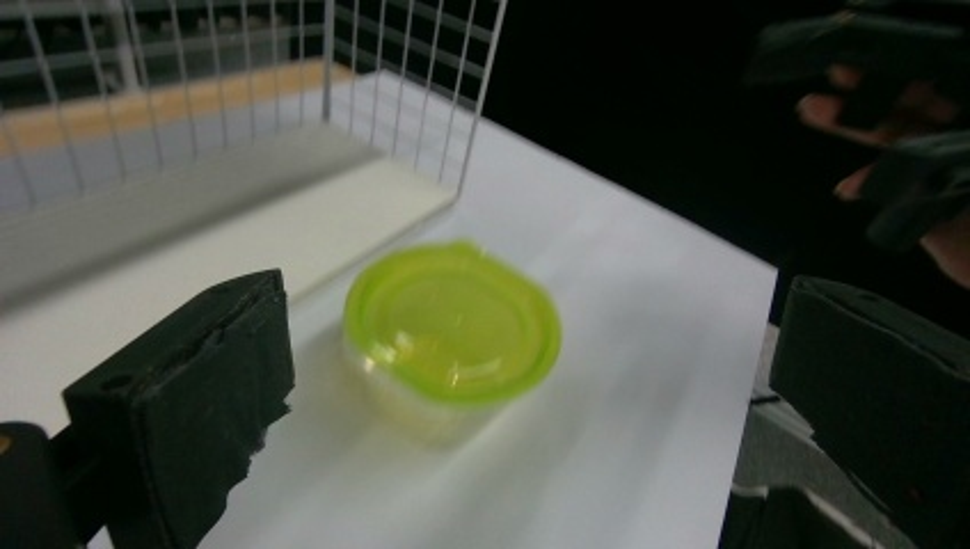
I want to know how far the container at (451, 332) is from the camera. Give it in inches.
Approximately 9.5 in.
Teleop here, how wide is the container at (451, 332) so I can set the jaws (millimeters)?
That'd be about 106 mm.
